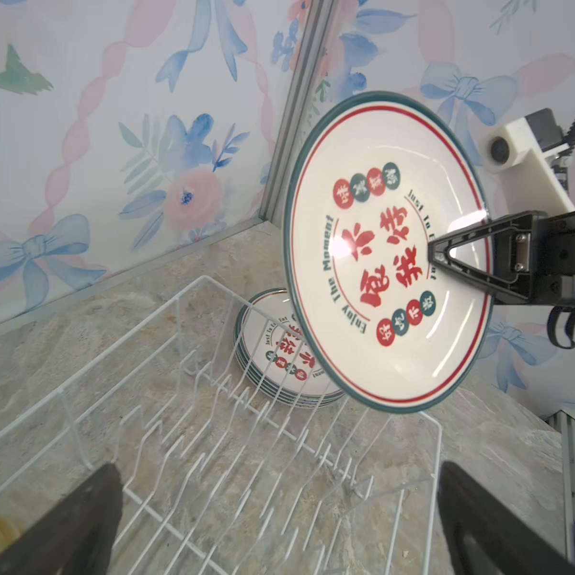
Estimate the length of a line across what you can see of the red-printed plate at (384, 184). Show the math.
Physical span ≈ 19.7 cm
Edge pixels: (378, 92), (394, 411)
Span in pixels = √((394 - 378)² + (411 - 92)²) = 319 px
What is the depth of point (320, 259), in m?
0.210
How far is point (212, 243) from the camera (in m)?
0.661
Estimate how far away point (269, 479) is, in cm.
37.9
